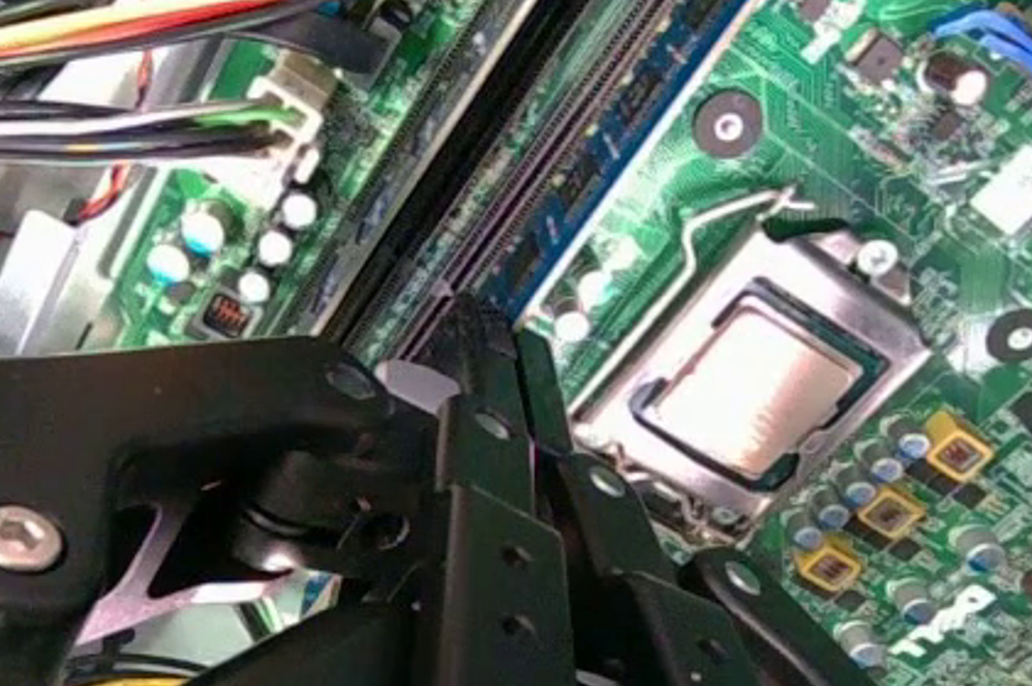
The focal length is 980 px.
(1) Test: the processor socket near (729, 403) width greater than 3 inches?
Solution: no
(2) distance from camera to the processor socket near (729, 403)?
Solution: around 7.6 inches
